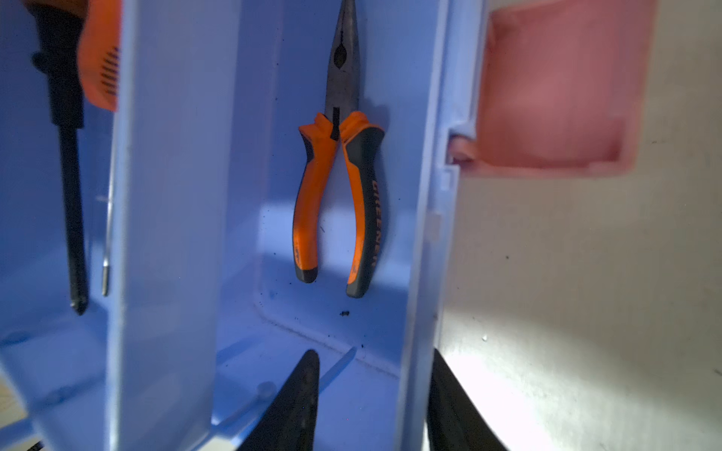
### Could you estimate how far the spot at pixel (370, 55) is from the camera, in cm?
14.1

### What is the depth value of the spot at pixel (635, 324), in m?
0.092

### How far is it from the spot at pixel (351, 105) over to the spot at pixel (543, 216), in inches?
4.2

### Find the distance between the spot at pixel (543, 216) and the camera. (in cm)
10.7

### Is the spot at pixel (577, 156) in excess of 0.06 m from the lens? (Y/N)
Y

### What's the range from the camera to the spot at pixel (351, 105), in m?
0.140

